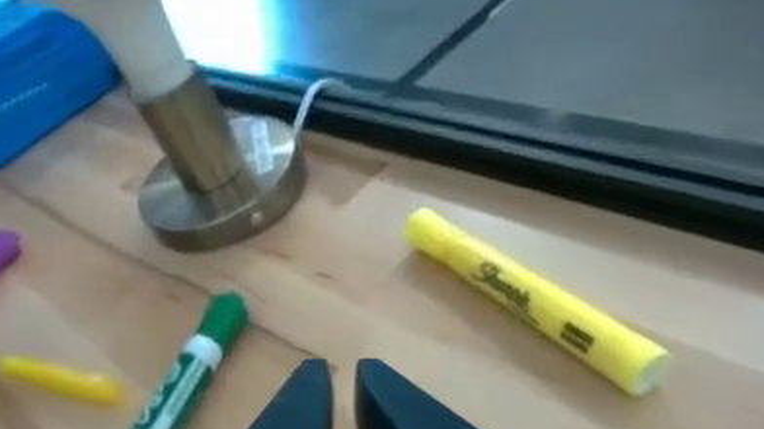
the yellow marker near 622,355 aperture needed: 1.7 cm
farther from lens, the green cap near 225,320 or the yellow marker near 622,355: The green cap
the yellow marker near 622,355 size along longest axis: 12.0 cm
